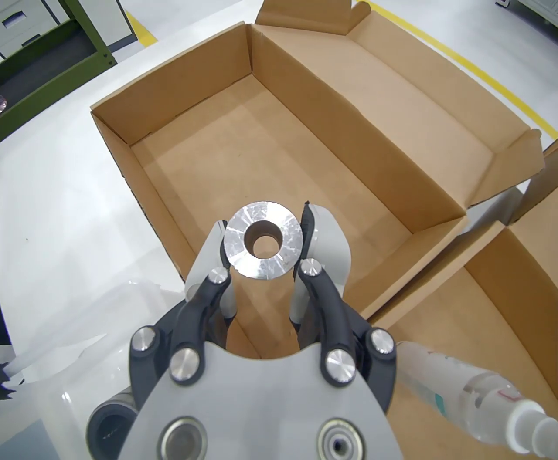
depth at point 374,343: 0.066 m
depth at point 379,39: 0.308 m
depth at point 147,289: 0.222 m
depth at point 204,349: 0.062 m
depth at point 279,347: 0.191 m
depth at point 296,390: 0.053 m
